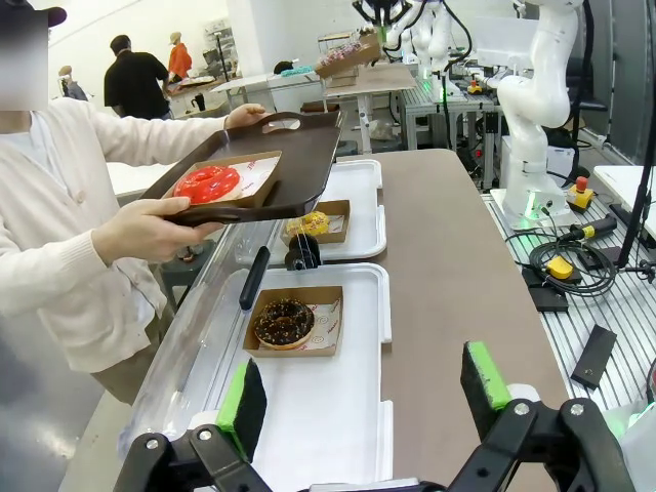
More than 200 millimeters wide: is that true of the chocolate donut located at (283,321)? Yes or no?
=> No
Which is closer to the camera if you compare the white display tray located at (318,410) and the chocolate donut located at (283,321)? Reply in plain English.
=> That's the white display tray.
